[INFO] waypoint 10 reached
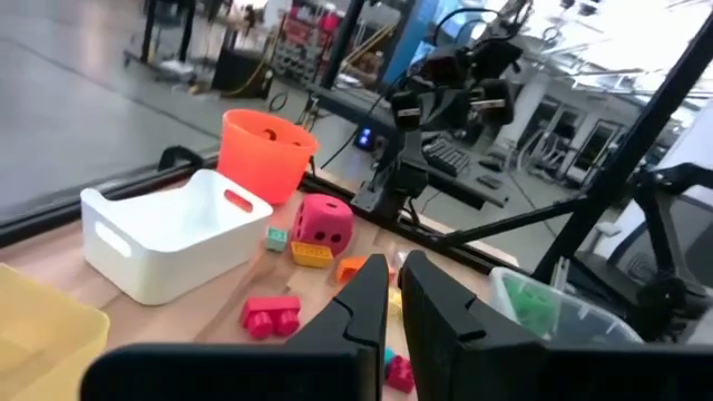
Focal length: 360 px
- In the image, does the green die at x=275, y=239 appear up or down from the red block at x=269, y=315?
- up
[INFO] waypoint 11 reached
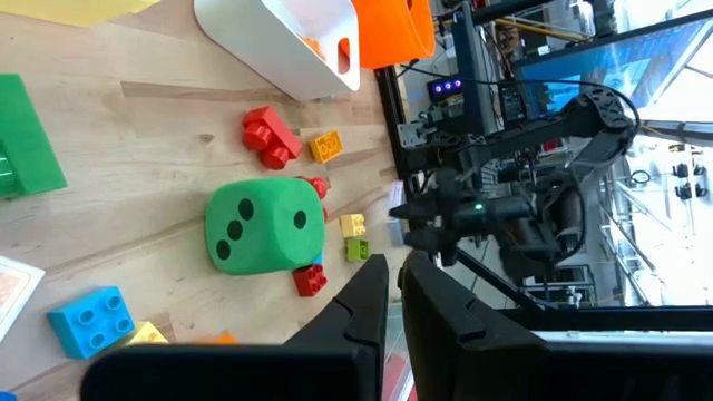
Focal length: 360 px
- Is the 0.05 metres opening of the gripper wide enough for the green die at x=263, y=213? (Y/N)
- N
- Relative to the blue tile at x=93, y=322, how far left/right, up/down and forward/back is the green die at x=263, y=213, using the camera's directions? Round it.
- right: 0.08 metres, up: 0.06 metres, forward: 0.07 metres
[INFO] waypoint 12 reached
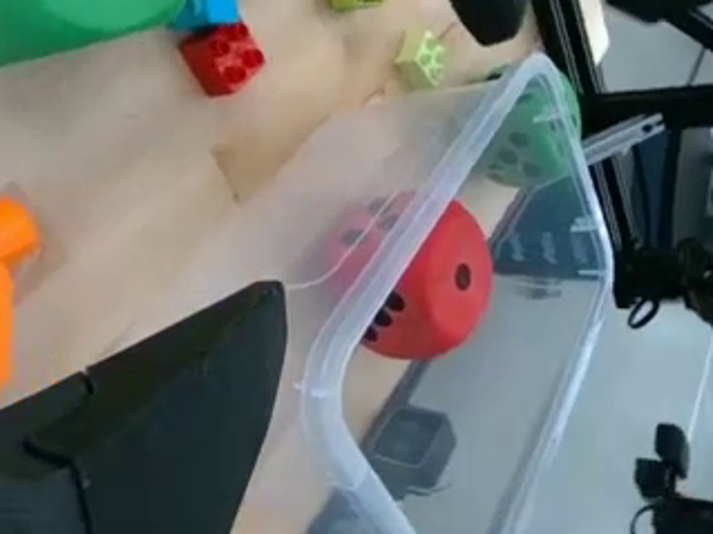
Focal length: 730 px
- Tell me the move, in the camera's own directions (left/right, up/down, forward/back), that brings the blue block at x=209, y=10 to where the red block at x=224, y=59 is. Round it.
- right: 0.00 metres, down: 0.02 metres, forward: 0.02 metres
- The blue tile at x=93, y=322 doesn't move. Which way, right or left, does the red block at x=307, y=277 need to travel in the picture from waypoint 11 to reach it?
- left
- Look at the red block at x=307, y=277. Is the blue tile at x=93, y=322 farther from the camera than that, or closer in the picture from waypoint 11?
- closer
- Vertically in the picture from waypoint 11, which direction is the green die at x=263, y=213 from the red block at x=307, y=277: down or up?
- up
